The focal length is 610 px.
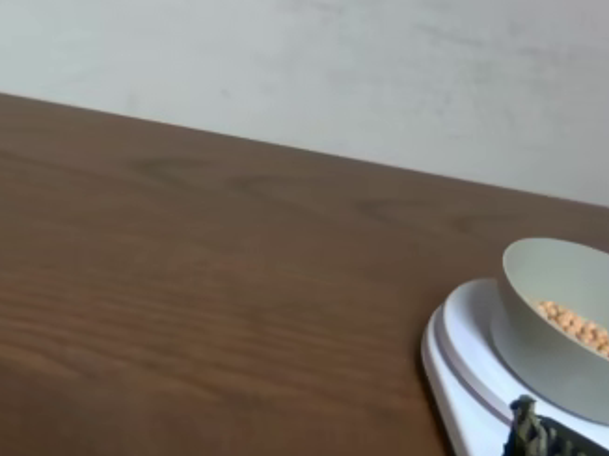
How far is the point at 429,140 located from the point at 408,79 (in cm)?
7.1

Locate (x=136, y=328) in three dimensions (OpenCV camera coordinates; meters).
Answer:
(-0.098, 0.059, 0.343)

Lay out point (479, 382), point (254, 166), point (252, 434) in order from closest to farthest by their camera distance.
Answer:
point (252, 434), point (479, 382), point (254, 166)

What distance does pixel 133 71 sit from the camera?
0.571m

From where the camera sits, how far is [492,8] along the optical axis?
586mm

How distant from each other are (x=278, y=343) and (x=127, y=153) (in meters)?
0.249

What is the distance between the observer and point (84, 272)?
0.371 metres

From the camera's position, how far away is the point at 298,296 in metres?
0.414

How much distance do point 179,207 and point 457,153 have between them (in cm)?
32.3

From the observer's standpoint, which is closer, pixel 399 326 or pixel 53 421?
pixel 53 421

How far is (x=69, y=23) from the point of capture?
1.772ft

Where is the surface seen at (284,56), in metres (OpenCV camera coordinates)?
(-0.022, -0.164, 0.583)

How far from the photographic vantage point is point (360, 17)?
57.3cm

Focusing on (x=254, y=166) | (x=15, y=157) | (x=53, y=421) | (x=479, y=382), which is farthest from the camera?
(x=254, y=166)

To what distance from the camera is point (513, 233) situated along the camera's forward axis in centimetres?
59.1

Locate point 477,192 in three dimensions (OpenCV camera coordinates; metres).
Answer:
(0.175, -0.036, 0.654)

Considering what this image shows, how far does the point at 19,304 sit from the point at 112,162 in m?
0.198

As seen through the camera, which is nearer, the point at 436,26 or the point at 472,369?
the point at 472,369

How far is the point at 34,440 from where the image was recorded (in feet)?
0.860

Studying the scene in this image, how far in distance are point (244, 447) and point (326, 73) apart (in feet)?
1.309

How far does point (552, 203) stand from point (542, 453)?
2.076 ft

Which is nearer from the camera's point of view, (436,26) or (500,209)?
(436,26)

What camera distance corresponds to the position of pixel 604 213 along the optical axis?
699mm
